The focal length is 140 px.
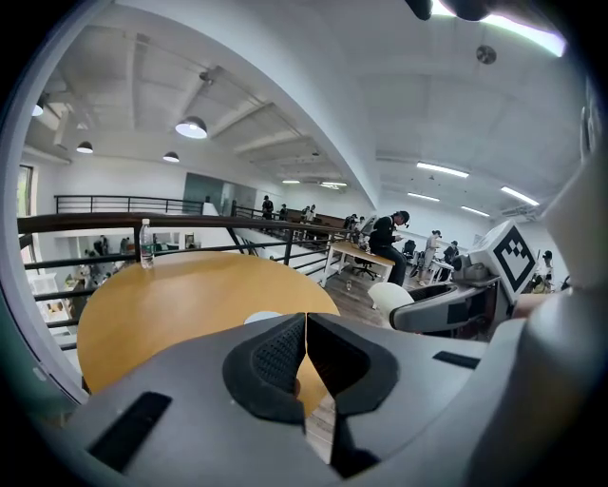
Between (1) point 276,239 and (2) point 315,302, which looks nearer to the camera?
(2) point 315,302

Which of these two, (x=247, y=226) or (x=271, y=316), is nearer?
(x=271, y=316)

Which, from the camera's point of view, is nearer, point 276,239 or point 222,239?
point 222,239

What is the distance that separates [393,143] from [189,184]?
23.287 ft

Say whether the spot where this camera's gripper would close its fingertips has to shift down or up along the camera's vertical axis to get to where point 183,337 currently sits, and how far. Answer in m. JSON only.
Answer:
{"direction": "down", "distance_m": 0.192}

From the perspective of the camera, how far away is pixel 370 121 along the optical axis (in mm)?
2608

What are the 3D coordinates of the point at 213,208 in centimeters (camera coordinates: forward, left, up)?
(497.9, 354.9, 130.6)

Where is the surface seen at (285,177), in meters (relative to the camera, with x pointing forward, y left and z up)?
(6.914, 0.965, 3.308)

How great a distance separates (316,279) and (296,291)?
1802 millimetres

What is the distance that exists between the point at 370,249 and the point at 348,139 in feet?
6.20

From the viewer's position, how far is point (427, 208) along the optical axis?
5019 mm

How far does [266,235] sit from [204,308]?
520.8 cm

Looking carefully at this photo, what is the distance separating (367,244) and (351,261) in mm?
1741

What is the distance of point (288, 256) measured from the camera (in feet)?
5.47

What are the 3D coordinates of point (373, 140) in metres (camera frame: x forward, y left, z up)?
(3.266, -1.923, 2.832)

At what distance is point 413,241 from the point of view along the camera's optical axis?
17.610 feet

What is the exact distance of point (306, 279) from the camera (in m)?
0.81

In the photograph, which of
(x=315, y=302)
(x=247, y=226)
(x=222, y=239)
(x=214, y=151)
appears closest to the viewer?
(x=315, y=302)

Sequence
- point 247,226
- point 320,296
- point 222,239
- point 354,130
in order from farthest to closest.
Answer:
point 222,239 > point 354,130 > point 247,226 > point 320,296

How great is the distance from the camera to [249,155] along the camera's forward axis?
5.56 metres

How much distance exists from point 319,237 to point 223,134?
516.8 centimetres

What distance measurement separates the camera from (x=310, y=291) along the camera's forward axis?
680 millimetres

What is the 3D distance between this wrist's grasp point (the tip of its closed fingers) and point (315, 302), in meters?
0.53

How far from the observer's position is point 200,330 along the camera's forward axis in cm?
30.8

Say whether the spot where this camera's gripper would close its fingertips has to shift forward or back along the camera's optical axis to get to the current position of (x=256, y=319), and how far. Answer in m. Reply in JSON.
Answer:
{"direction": "forward", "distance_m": 0.300}

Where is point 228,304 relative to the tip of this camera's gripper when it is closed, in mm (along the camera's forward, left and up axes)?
(338, 275, -167)

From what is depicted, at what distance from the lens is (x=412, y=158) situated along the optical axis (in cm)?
332.1
